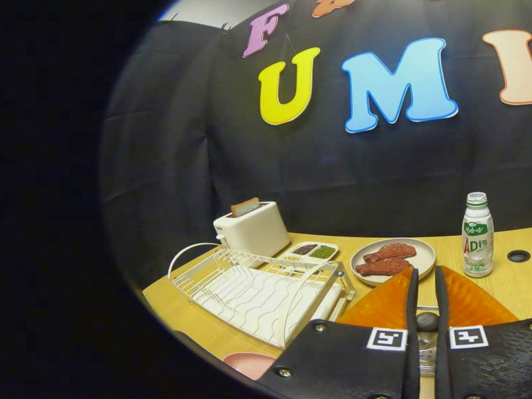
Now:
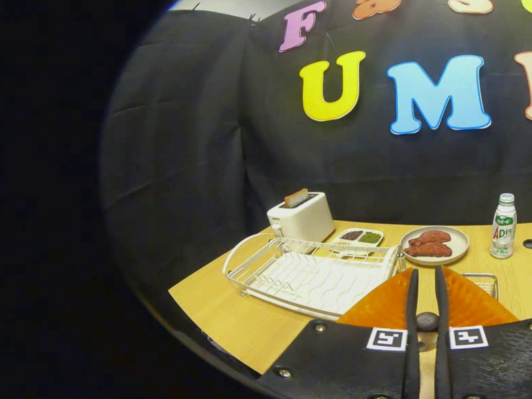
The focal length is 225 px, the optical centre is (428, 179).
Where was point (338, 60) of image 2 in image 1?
[294, 59]
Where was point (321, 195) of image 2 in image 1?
[271, 204]
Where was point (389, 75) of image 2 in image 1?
[343, 69]
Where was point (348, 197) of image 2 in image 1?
[305, 206]
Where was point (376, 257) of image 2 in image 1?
[323, 275]
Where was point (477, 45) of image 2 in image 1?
[439, 29]
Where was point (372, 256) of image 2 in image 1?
[319, 274]
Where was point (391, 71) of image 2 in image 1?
[345, 65]
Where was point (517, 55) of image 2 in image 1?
[486, 35]
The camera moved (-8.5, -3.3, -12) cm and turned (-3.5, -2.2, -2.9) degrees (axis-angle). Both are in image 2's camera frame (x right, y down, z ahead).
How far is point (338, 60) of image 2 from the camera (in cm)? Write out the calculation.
In image 1: (294, 59)
Lens distortion: too large to triangulate
Estimated depth: about 69.1 cm
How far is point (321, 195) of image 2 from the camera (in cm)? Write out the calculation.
In image 1: (271, 204)
Lens distortion: too large to triangulate
Estimated depth: about 67.7 cm
